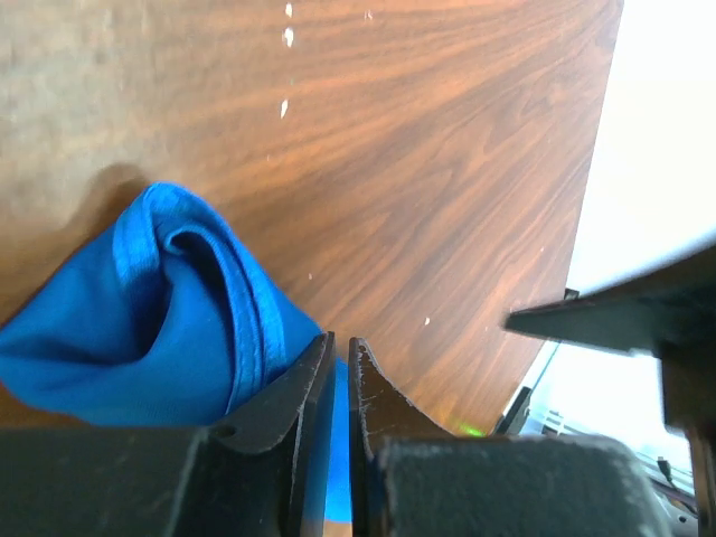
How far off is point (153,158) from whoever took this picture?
Around 10.5 cm.
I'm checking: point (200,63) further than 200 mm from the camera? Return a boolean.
False
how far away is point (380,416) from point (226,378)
Around 4.9 cm.
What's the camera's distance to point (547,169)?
Around 37.6 cm.
